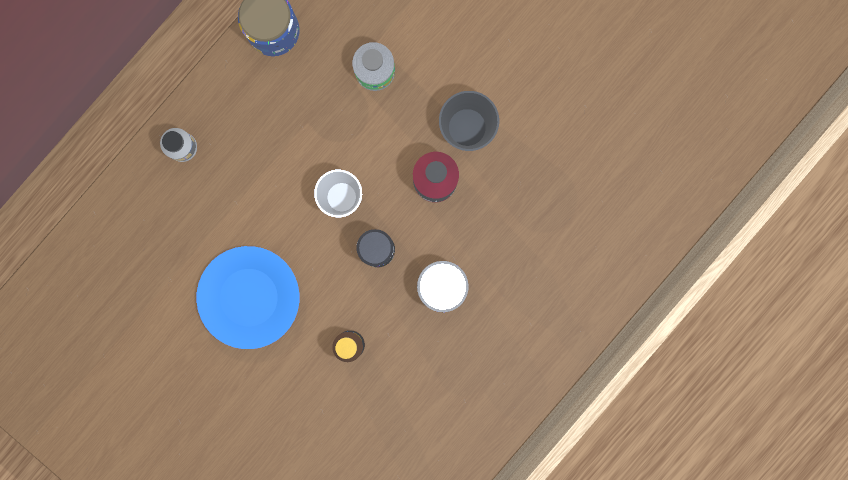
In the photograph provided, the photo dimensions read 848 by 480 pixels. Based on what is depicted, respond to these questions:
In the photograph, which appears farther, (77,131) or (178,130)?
(77,131)

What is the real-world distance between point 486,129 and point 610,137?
0.619ft

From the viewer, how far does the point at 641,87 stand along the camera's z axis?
2423mm

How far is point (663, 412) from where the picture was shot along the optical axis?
124.18 inches

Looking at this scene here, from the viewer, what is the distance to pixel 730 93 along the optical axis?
242.3 cm

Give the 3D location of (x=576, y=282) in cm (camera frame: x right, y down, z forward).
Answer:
(23.0, 6.4, 241.4)

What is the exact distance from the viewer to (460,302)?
2305mm

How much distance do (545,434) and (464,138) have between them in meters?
0.466

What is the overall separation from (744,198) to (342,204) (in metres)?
0.624

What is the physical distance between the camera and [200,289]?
7.872 feet

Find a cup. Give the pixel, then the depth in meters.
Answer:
(338,193), 2.414 meters

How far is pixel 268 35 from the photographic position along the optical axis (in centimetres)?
228.2

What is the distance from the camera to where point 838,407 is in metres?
3.155

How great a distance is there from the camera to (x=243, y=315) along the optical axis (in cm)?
240.9

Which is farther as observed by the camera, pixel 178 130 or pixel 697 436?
pixel 697 436

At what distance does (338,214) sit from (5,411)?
1.933 ft

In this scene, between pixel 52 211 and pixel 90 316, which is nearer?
pixel 90 316

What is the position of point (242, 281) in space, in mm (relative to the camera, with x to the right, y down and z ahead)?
(-273, 62, 2410)
